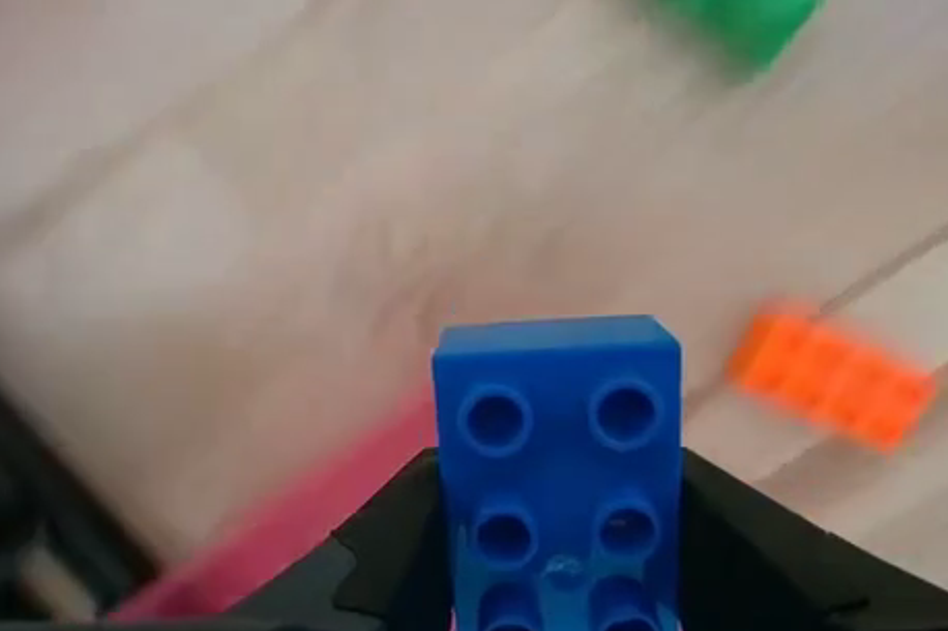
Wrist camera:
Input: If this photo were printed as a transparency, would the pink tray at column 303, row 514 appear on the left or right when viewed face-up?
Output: left
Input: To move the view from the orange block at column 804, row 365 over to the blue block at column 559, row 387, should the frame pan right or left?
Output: left
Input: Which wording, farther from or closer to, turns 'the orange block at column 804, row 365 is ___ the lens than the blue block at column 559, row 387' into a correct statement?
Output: farther from
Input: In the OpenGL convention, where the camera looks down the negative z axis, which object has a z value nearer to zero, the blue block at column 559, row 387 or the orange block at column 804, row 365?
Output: the blue block
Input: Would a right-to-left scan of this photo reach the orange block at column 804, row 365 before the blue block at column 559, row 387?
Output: yes
